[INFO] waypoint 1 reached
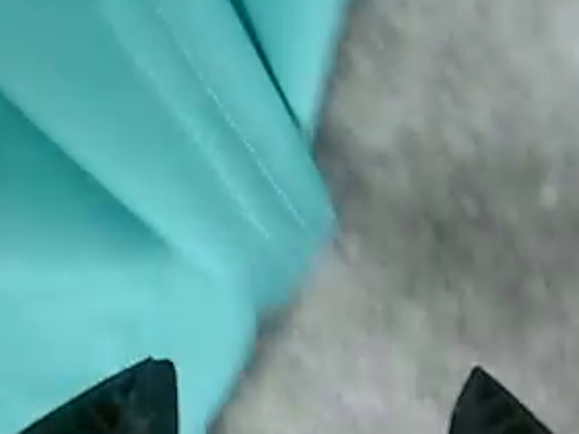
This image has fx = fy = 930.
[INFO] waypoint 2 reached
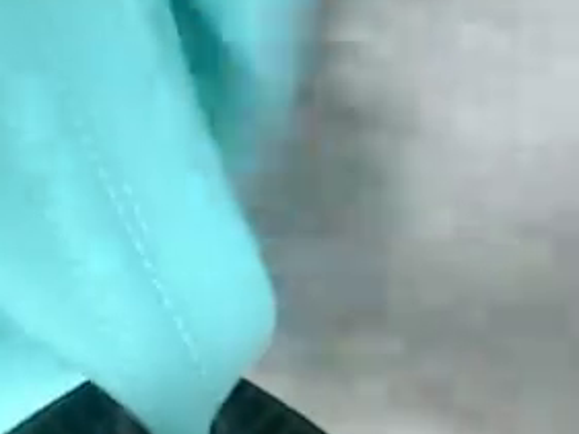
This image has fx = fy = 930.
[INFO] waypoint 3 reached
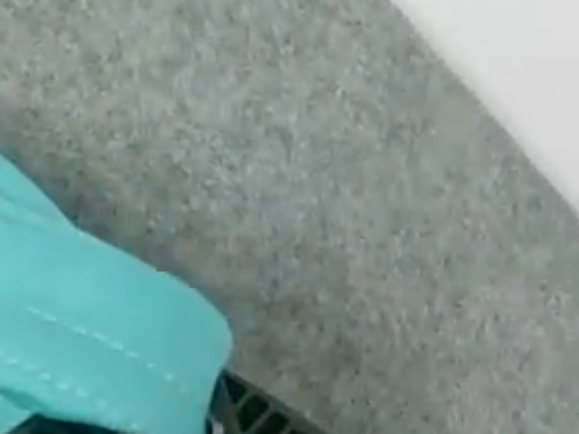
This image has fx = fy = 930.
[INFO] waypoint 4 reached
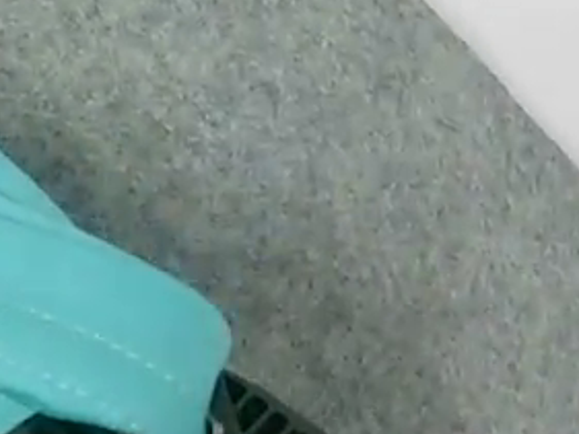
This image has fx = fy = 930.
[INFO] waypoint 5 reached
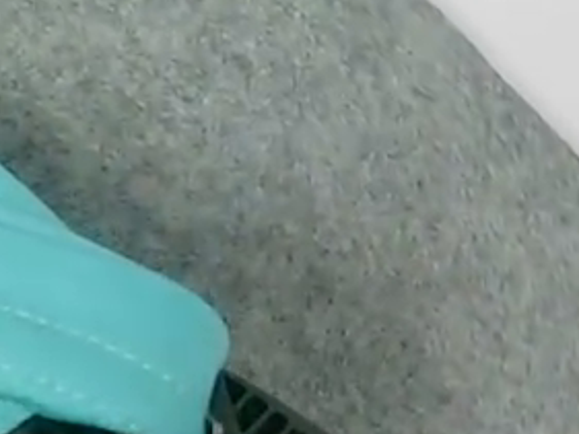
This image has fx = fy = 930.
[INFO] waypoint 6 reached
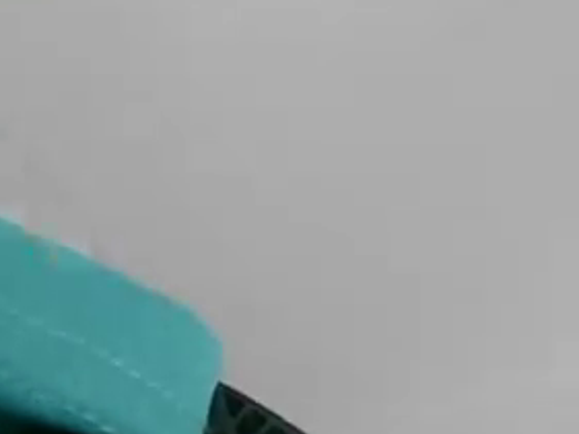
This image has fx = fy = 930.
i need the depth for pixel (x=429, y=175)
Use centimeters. 55.5
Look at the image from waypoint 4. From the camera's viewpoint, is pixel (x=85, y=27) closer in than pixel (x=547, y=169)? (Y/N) Y
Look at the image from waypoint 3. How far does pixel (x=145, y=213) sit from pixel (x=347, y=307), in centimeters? 10.0
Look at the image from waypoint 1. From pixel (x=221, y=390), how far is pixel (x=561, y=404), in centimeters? 6.7
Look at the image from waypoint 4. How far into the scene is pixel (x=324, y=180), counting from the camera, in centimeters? 39.7
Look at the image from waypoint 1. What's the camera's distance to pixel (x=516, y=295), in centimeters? 17.3
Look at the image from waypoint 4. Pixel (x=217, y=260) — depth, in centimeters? 36.6
